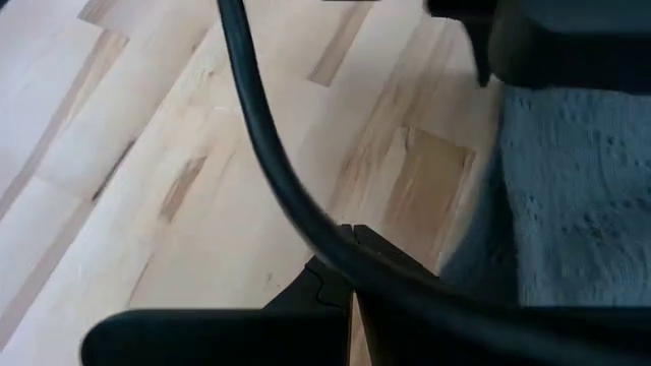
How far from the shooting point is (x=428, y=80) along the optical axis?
0.653 feet

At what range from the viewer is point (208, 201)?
0.600 ft

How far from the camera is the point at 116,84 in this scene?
0.20 m

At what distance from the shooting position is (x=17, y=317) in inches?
6.66

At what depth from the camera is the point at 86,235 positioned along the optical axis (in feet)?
0.59

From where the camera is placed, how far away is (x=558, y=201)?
16.2cm

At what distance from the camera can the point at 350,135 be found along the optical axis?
0.627 feet

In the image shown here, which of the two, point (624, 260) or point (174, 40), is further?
point (174, 40)

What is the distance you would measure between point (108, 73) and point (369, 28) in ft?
0.55

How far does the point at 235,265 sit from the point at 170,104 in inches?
4.19

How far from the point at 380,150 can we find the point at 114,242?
0.511 ft

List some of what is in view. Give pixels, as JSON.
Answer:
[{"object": "black cable", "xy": [263, 153]}]

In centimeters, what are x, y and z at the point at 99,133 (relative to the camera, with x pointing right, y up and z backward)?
(-13.5, 3.0, -19.5)

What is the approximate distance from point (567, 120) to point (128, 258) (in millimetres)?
248

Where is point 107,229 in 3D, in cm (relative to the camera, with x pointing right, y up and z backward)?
(-12.1, -2.5, -18.0)

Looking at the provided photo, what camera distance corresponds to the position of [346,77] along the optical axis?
7.94 inches
